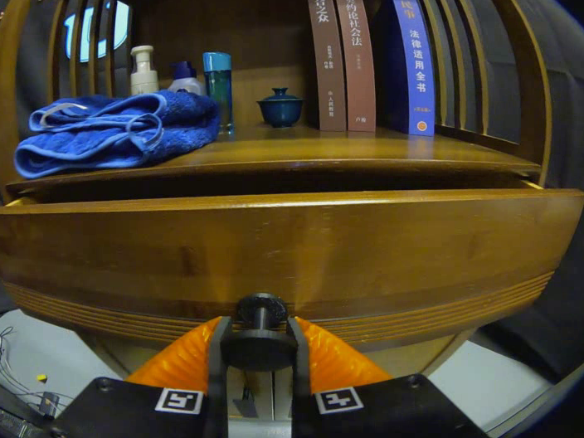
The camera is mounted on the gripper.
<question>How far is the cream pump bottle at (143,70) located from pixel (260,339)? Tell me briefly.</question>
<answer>Roughly 0.426 metres.</answer>
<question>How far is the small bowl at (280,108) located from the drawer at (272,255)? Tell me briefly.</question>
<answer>Roughly 0.307 metres.</answer>
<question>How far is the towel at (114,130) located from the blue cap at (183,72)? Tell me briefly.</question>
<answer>Roughly 0.248 metres.</answer>
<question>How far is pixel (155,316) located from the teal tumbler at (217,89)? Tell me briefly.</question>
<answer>Roughly 0.336 metres.</answer>
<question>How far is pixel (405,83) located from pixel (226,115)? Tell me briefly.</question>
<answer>Roughly 0.260 metres.</answer>
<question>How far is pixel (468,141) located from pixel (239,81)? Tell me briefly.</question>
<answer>Roughly 0.398 metres.</answer>
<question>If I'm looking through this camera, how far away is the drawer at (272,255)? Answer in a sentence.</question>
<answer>I'd say 0.128 metres.</answer>
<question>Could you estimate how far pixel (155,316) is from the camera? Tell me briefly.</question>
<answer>Around 0.144 metres.</answer>
